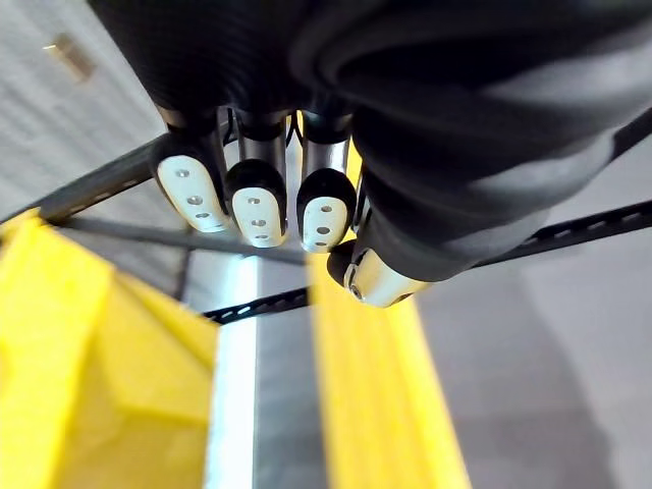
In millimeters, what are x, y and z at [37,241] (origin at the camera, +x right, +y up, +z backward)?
(-432, 19, -450)

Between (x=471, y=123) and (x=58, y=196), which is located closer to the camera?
(x=471, y=123)

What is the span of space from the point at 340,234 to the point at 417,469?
3.93 inches

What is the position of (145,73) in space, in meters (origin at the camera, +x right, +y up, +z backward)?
(-0.041, 0.039, -0.067)

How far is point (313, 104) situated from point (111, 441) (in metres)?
0.610

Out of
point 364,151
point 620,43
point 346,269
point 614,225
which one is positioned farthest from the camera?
point 614,225

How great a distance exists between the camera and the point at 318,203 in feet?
0.340

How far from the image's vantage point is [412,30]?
4.4cm

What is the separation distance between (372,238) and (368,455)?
0.343ft

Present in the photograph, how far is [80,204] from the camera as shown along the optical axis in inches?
17.80

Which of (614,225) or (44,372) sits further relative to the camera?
(614,225)

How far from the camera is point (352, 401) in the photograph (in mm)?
154

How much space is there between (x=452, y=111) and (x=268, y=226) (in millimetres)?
82

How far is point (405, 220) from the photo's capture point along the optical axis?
7.4 centimetres

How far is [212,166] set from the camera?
0.325 feet

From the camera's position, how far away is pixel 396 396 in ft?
0.472

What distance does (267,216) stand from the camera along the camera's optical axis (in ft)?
0.365

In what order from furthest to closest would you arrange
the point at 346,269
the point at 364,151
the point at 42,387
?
1. the point at 42,387
2. the point at 346,269
3. the point at 364,151

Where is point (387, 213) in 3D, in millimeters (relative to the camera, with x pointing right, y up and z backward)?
(13, 10, -76)

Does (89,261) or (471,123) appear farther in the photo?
(89,261)

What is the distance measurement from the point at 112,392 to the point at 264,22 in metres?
0.616

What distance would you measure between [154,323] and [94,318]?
11.4 centimetres

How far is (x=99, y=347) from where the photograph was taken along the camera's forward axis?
1.620 ft
